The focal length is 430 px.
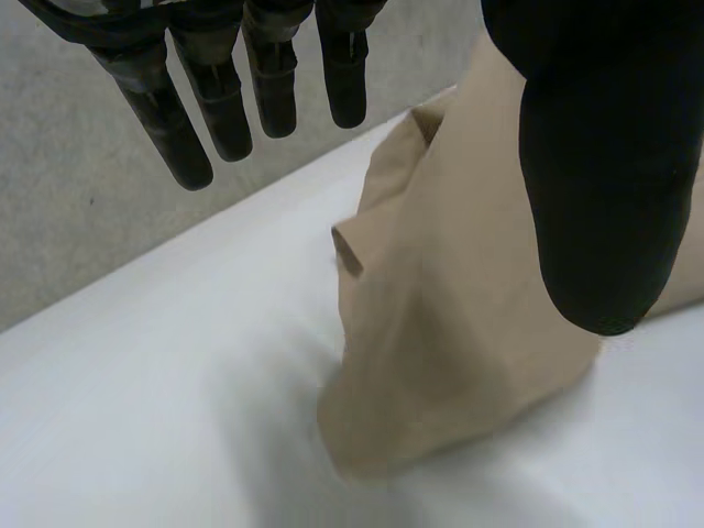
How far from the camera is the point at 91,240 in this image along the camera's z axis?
61.0 centimetres

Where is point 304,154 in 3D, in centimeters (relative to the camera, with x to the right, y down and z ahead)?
(-8.3, -19.3, 73.5)

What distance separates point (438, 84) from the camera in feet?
2.733

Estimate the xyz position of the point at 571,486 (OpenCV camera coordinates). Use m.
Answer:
(0.095, 0.095, 0.185)

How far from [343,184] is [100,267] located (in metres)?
0.376

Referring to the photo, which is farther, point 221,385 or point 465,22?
point 465,22

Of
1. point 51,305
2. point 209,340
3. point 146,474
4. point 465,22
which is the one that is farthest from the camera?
point 465,22

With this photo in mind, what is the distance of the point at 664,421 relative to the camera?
19.4cm

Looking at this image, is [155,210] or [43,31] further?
[155,210]

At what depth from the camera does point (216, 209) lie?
0.685 metres

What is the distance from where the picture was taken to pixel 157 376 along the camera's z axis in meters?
0.364

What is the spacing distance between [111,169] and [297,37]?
34.6 cm

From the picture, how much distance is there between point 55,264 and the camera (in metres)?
0.595

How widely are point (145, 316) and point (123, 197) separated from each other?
23.9 centimetres

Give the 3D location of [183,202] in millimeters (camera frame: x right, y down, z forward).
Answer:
(-260, -99, 658)

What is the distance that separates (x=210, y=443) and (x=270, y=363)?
0.067 metres

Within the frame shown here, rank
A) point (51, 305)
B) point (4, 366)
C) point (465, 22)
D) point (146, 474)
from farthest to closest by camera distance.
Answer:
point (465, 22), point (51, 305), point (4, 366), point (146, 474)

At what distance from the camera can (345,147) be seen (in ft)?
2.425

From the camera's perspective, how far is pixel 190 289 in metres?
0.474

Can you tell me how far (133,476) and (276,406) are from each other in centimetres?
10.6

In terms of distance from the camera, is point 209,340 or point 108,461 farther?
point 209,340

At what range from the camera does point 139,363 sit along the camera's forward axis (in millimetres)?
390

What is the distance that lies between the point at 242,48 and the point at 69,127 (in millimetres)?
264
